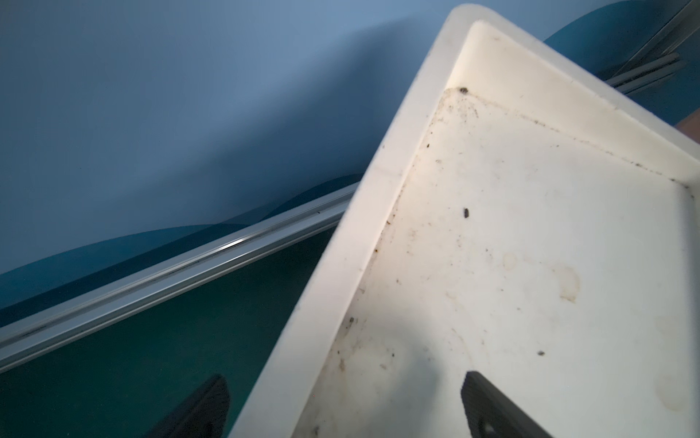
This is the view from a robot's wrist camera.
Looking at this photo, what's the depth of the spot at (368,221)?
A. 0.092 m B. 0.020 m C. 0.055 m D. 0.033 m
A
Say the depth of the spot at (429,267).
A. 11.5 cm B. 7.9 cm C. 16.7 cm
A
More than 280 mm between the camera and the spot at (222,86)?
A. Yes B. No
B
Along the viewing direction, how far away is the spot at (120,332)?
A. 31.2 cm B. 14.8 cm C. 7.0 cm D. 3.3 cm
A
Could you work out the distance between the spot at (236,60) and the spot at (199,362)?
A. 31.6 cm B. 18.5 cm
A
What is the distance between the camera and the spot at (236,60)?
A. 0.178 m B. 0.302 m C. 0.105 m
A
